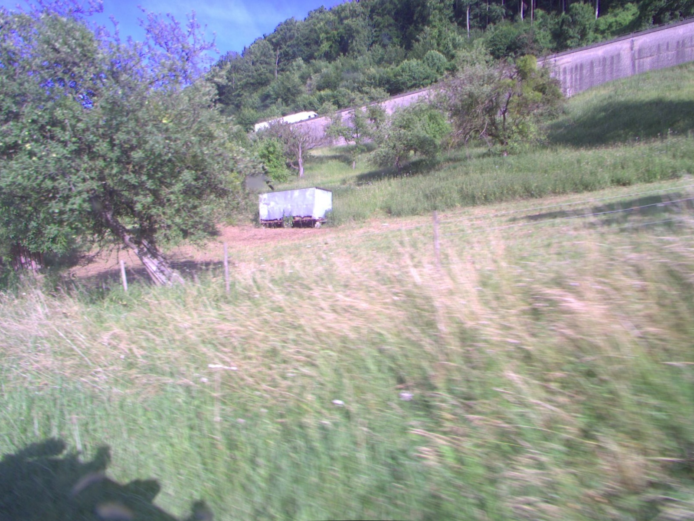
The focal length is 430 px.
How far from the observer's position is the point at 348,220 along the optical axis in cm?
2883

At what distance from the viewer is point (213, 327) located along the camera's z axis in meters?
5.47

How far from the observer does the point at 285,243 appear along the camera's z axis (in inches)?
925

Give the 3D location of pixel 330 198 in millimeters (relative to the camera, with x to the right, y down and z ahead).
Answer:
(-1100, -4113, 29606)

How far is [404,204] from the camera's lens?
89.5 feet

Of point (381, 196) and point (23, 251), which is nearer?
point (23, 251)

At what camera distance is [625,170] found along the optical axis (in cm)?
2137

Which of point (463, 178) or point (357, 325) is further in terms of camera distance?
point (463, 178)

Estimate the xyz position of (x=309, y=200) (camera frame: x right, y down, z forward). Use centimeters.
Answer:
(-244, -377, 2825)

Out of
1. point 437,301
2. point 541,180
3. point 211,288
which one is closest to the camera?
point 437,301

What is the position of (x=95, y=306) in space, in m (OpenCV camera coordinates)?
(-4.88, 0.85, 8.41)

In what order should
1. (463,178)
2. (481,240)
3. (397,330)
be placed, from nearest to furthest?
1. (397,330)
2. (481,240)
3. (463,178)

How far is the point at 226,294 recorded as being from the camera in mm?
7976

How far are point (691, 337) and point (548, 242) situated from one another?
24.6 feet

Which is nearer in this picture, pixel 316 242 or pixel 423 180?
pixel 316 242

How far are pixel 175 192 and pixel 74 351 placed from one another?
14.5 feet

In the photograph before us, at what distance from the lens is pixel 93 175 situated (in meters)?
7.49

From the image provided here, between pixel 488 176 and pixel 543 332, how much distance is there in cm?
2468

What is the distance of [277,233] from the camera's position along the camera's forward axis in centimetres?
2735

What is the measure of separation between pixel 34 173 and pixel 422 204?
74.1 ft

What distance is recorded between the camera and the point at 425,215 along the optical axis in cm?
2584

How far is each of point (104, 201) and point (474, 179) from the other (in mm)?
21715

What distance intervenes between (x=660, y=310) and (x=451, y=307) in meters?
1.79
